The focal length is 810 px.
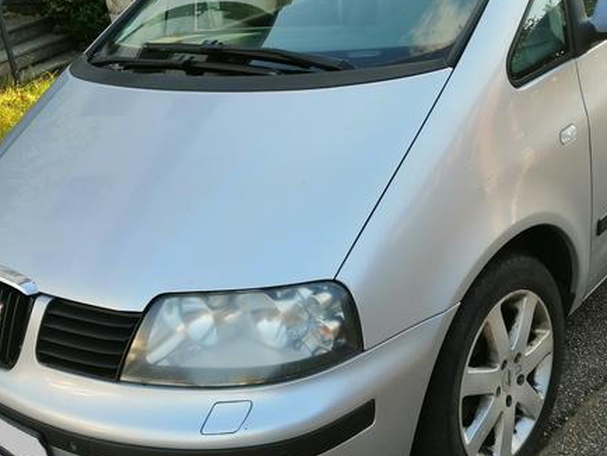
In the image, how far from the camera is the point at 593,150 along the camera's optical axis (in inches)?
92.9

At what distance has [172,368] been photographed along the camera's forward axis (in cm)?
176

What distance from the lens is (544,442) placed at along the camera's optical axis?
8.10 ft

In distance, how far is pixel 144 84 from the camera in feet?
7.98

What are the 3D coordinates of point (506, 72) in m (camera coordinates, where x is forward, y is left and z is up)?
(2.09, -0.53, 0.40)

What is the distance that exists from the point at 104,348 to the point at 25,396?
239mm

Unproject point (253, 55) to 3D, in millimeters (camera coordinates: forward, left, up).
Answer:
(2397, 145, 509)

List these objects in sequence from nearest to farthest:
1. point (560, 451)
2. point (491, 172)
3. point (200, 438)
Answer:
point (200, 438) < point (491, 172) < point (560, 451)

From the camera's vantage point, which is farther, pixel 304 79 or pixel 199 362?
pixel 304 79

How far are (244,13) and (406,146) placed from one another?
1085mm

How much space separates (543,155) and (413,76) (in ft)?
1.39

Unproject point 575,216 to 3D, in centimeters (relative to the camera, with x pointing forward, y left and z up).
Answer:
(233, -79, 3)

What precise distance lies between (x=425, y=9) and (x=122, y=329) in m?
1.21

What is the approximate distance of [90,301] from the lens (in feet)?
5.99

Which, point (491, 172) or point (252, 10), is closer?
point (491, 172)

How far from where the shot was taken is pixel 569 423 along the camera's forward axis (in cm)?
255

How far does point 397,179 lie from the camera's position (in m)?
1.84

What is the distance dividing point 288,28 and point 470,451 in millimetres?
1351

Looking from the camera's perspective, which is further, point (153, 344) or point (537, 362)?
point (537, 362)

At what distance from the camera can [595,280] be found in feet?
8.60

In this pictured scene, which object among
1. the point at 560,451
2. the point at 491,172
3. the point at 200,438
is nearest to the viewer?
the point at 200,438

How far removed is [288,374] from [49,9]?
6.52m

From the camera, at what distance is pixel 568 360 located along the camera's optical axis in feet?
9.42
